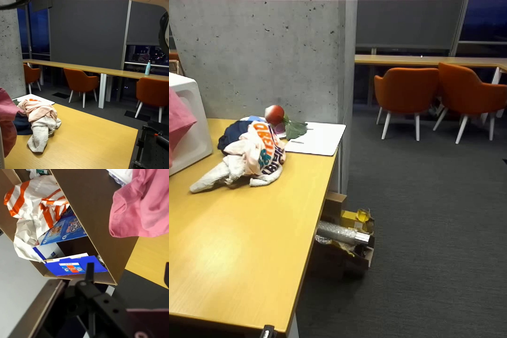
Find the distance between the spot at column 19, row 298 and the spot at column 36, row 261.
[A] 1814 millimeters [B] 2855 millimeters
Answer:
B
How much distance separates the camera from the spot at column 22, row 204?
[A] 622 millimeters [B] 297 millimeters
Answer:
A
Along the viewing direction, how far away is the spot at column 54, row 233?
[A] 874 millimeters [B] 576 millimeters
Answer:
B
From where this photo was taken, how far away is the spot at column 24, row 240?
[A] 1215 millimeters [B] 659 millimeters [C] 2242 millimeters [D] 357 millimeters
Answer:
B
Taking the spot at column 3, row 216 as the closer one, how much farther is the spot at column 19, row 298?
[A] 5583 millimeters [B] 2629 millimeters
Answer:
B
The spot at column 36, row 261 is less than 500 millimeters from camera, true?
[A] No [B] Yes
Answer:
A
distance camera the spot at column 48, row 239
[A] 570 millimeters [B] 269 millimeters [C] 1208 millimeters
Answer:
A
